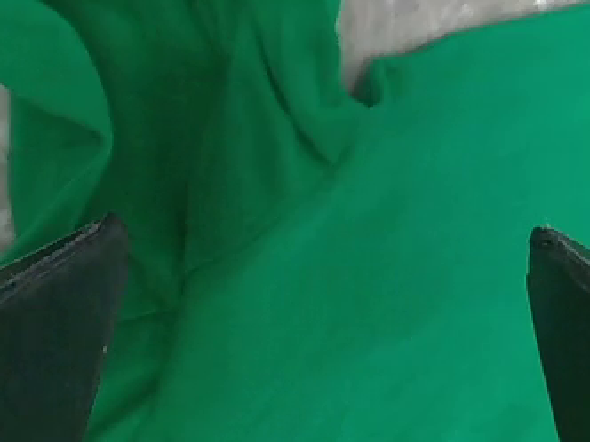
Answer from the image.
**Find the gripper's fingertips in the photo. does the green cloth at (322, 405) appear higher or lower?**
lower

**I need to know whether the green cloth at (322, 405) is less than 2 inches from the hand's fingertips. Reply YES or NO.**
NO

